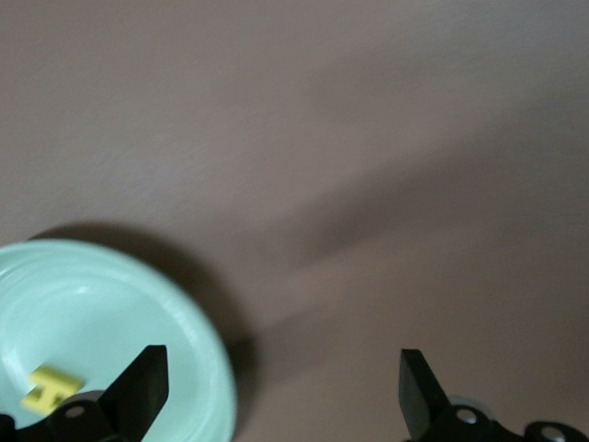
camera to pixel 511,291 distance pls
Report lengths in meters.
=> around 0.241 m
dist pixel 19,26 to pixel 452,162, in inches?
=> around 10.1 in
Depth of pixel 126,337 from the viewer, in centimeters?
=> around 25.9 cm
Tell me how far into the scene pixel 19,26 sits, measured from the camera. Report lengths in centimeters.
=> around 22.4 cm
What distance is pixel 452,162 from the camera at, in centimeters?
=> around 22.4 cm
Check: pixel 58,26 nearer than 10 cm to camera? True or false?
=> false
